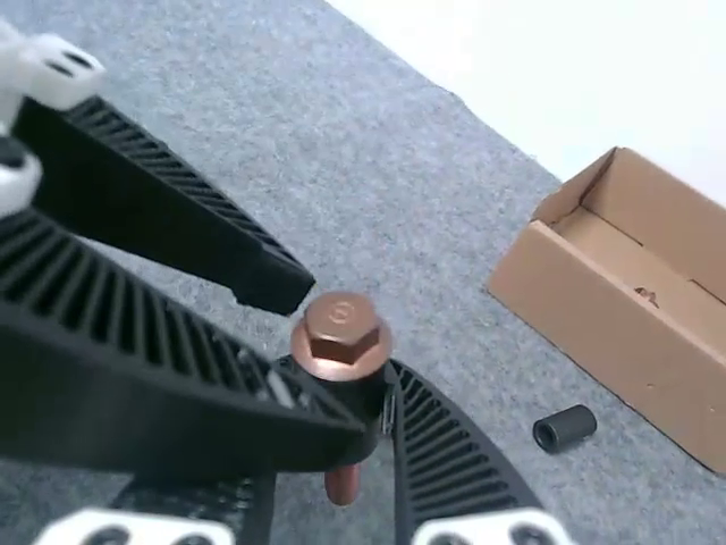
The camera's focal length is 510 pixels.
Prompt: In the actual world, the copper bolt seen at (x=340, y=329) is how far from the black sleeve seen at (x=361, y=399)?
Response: That's roughly 1.8 centimeters.

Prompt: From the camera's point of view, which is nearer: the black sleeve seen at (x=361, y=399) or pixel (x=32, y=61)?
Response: Pixel (x=32, y=61) sits closer.

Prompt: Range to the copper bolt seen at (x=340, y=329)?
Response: About 11.6 centimeters.

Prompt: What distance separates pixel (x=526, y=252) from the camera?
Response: 33.1 centimeters from the camera.

